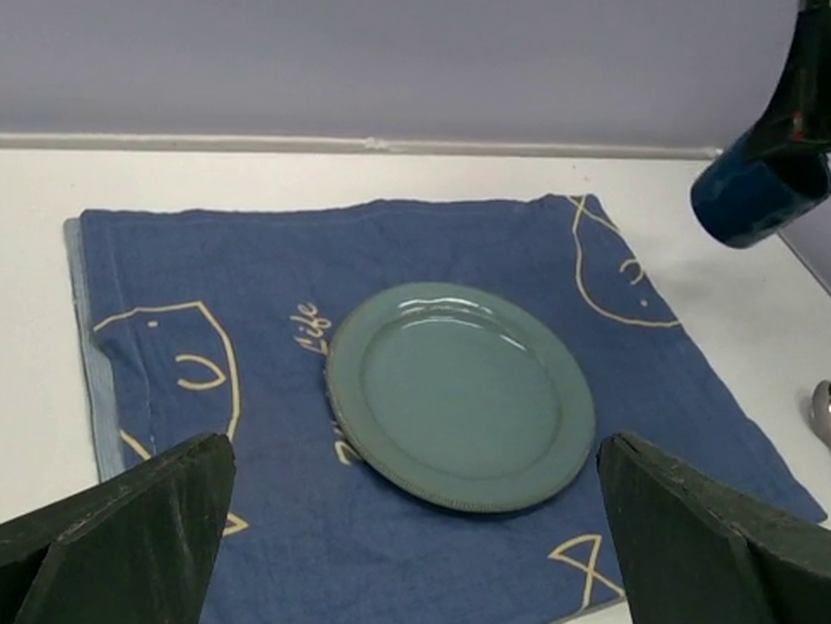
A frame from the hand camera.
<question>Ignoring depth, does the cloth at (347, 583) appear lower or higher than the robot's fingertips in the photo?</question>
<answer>Lower</answer>
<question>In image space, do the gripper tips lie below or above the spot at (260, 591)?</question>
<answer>Above</answer>
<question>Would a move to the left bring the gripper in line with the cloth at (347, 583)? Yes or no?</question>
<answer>Yes</answer>
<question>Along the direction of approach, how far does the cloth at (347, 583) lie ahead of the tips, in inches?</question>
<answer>3.0 in</answer>
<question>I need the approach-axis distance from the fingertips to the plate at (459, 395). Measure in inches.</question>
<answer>9.3 in</answer>
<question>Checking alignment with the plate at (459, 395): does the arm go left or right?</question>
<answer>Right</answer>
